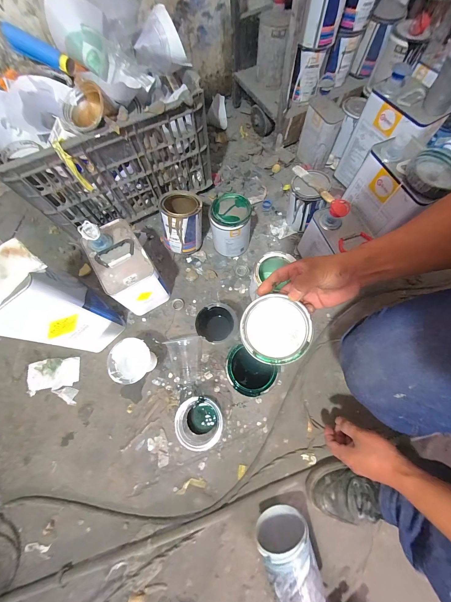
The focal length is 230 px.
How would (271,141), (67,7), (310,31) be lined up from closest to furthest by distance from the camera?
(67,7) < (310,31) < (271,141)

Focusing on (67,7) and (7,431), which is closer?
(67,7)

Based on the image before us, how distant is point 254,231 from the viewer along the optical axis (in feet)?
2.320

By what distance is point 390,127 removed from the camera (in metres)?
0.530

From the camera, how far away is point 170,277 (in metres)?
0.661

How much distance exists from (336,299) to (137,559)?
2.065 ft

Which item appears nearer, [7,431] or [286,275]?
[286,275]

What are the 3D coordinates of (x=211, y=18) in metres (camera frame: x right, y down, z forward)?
(-0.042, -0.868, 0.670)

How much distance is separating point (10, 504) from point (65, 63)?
99.1 cm

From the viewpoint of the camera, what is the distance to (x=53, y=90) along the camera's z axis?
482 millimetres

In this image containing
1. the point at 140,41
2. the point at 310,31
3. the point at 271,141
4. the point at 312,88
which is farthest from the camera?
the point at 271,141

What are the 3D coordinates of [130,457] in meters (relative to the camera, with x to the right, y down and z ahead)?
(-0.212, 0.349, 0.544)

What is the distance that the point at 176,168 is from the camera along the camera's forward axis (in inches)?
25.60

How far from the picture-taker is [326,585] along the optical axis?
1.485ft

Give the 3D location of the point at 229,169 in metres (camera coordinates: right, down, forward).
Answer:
(0.014, -0.472, 0.801)

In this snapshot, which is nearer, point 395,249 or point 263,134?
point 395,249

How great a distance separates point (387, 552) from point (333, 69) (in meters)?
1.265

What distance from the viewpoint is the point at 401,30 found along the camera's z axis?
578 millimetres

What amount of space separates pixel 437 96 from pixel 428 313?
0.549m

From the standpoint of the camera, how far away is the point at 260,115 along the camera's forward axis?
0.792 metres

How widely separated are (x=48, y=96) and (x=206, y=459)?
866 millimetres

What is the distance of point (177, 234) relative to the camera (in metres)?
0.593

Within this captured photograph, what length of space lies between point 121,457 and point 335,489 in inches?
17.87
